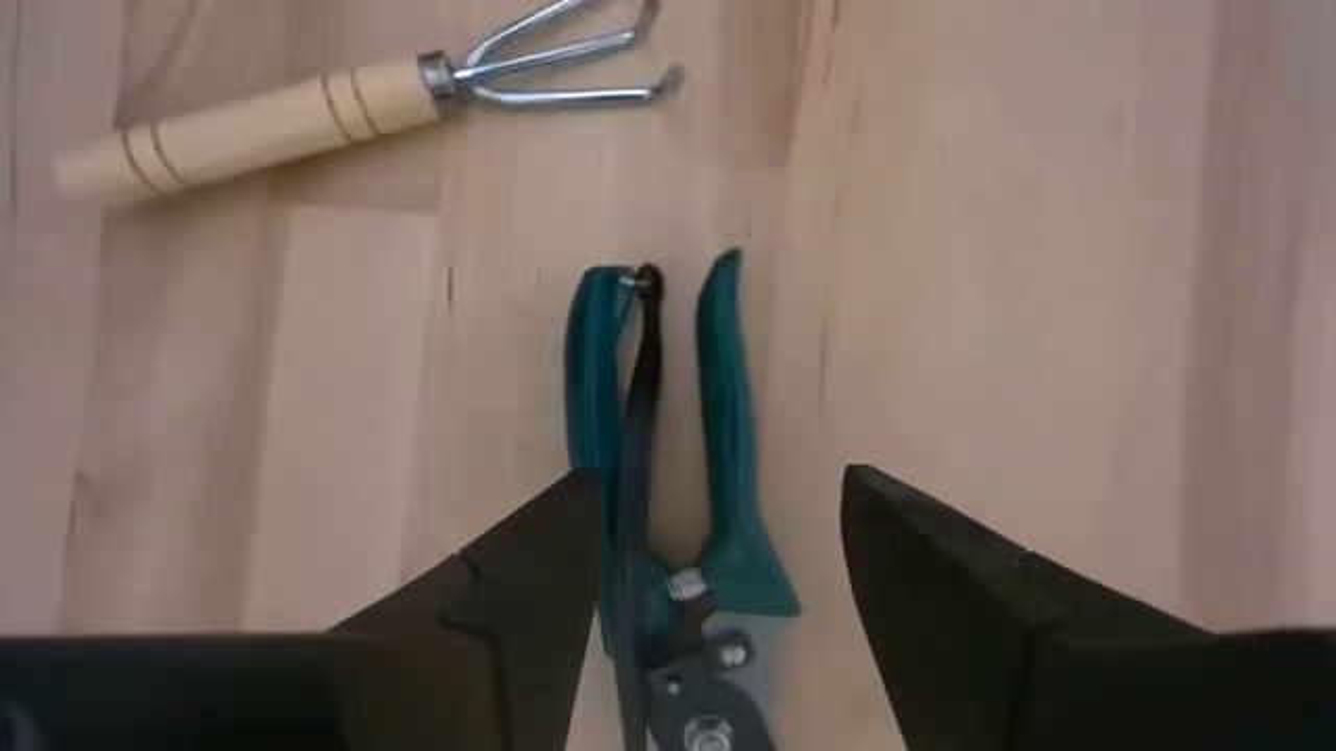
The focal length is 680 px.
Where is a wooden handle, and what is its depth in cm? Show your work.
Position in the image: (170, 155)
Opposite edges: (60, 184), (425, 87)
Apparent span = √((425 − 60)² + (184 − 87)²) = 378 px
Actual span ≈ 9.1 cm
Depth = focal length × actual span / apparent span = 680 × 9.1 / 378 = 16.4 cm
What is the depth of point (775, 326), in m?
0.179
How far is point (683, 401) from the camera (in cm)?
17.8
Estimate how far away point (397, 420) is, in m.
0.180
